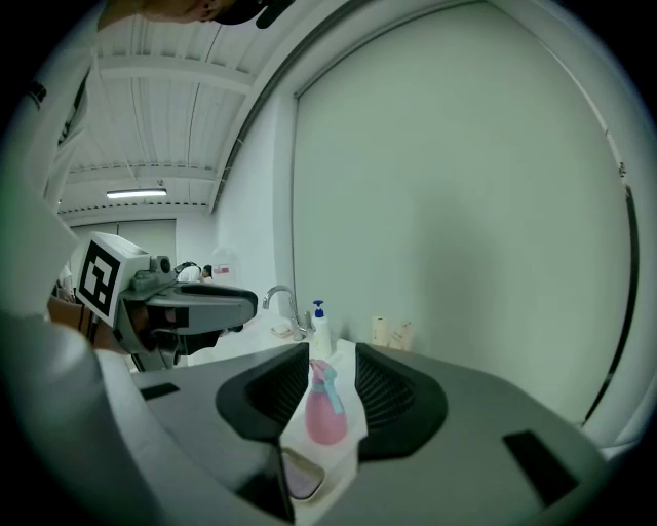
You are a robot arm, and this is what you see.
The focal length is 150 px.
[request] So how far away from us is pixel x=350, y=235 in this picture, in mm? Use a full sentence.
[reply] Looking through the camera, pixel x=350, y=235 is about 675 mm away.
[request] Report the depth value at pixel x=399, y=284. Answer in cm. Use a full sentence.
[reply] The camera is separated from pixel x=399, y=284 by 53.5 cm.
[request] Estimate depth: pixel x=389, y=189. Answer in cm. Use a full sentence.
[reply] From the lens, pixel x=389, y=189 is about 53.7 cm away.
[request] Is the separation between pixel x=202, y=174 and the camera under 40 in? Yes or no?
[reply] No
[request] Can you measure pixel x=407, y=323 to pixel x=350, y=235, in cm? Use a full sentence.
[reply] The distance separating pixel x=407, y=323 and pixel x=350, y=235 is roughly 43.2 cm.
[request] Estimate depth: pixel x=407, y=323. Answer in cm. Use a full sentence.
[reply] The z-distance from the camera to pixel x=407, y=323 is 36.2 cm.
